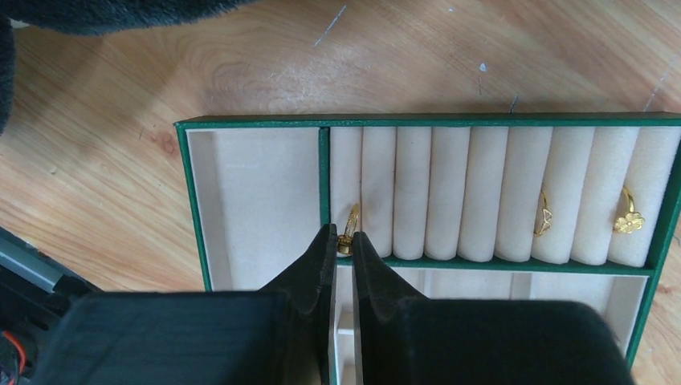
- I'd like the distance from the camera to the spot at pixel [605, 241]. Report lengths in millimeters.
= 150
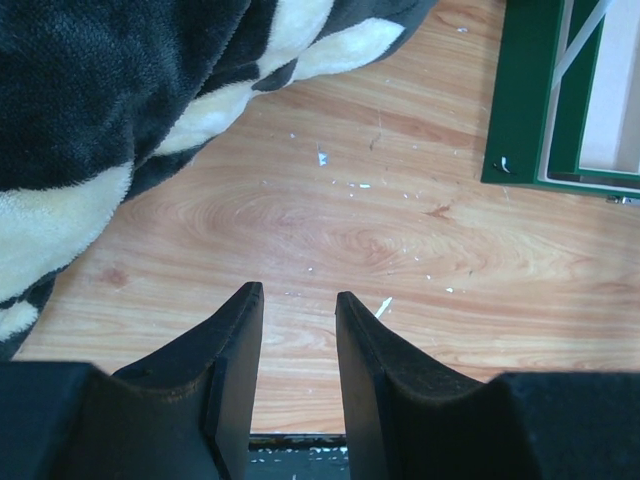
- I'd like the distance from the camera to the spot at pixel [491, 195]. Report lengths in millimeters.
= 391
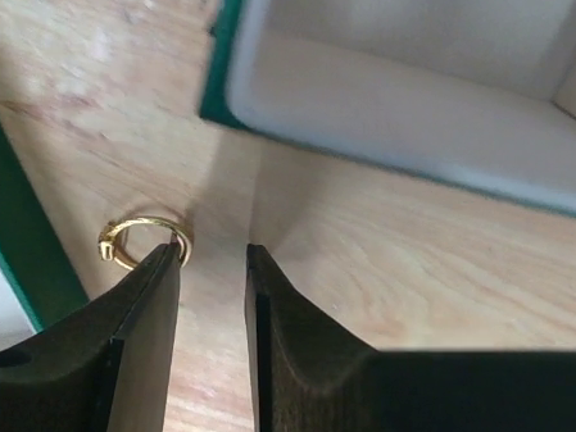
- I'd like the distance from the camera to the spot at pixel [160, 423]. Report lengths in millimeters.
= 117
